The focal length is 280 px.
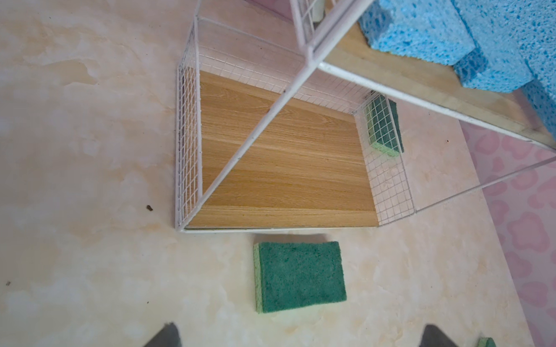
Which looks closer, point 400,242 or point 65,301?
point 65,301

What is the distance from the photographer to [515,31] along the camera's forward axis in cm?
20.8

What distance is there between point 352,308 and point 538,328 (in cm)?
55.9

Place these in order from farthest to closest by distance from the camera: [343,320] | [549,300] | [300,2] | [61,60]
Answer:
1. [549,300]
2. [343,320]
3. [61,60]
4. [300,2]

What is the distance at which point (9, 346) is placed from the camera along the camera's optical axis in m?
0.214

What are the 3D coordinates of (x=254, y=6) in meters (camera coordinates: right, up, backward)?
(-0.038, 0.262, -0.483)

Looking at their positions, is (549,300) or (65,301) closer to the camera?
(65,301)

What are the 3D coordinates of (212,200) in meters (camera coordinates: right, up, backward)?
(-0.070, -0.028, -0.314)

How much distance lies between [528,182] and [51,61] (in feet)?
2.981

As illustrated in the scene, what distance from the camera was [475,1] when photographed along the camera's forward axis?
177mm

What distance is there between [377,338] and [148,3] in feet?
1.681

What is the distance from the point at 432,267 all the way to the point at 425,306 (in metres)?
0.070

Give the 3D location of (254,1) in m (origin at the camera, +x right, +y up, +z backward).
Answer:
(-0.040, 0.287, -0.512)

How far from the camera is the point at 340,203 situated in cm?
40.4

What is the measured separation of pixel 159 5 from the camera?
389 millimetres

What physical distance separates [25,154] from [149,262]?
0.134 metres

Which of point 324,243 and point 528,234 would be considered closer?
point 324,243

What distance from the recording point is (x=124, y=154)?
11.76 inches

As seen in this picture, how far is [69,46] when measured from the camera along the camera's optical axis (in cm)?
31.2

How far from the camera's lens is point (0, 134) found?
0.844 feet

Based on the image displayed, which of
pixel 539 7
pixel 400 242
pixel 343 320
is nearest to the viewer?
pixel 539 7

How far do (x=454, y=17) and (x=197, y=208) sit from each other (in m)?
0.224

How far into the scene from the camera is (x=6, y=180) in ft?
0.813
